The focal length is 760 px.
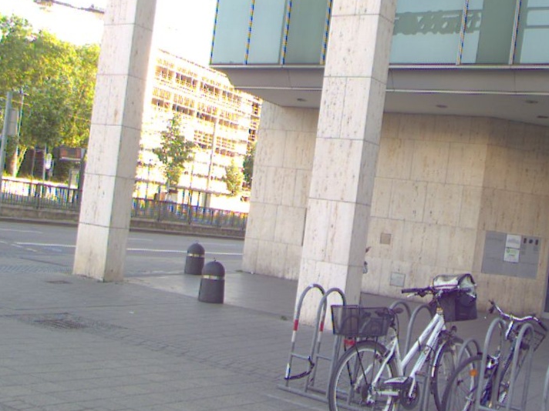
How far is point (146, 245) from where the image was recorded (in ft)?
94.1

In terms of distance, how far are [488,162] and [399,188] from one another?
84.4 inches

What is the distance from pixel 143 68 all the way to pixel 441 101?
5.95m

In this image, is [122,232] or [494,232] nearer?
[122,232]

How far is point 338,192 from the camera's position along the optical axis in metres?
11.5

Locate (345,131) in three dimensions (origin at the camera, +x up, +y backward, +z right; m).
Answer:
(1.07, -11.50, 1.08)

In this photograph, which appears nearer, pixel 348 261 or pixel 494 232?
pixel 348 261

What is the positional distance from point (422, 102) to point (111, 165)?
21.2 ft

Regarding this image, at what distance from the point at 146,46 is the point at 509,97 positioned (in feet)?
22.5

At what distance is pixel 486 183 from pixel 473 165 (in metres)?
0.49

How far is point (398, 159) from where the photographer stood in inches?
696

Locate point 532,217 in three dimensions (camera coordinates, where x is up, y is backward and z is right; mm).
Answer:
(-248, -16674, 5757)

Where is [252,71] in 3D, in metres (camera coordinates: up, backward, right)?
(2.86, -17.09, -0.46)

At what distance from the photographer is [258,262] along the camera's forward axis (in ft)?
63.6

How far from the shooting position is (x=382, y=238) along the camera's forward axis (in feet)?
58.1

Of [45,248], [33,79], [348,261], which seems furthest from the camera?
[33,79]

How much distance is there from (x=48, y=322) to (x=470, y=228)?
32.9ft

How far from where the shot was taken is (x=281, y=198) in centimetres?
1919

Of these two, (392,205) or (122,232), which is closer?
(122,232)

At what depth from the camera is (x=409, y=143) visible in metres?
17.6

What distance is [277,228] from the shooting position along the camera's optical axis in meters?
19.2

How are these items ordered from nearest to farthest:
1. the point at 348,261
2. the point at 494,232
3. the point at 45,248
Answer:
the point at 348,261
the point at 494,232
the point at 45,248

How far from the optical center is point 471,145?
1675 cm
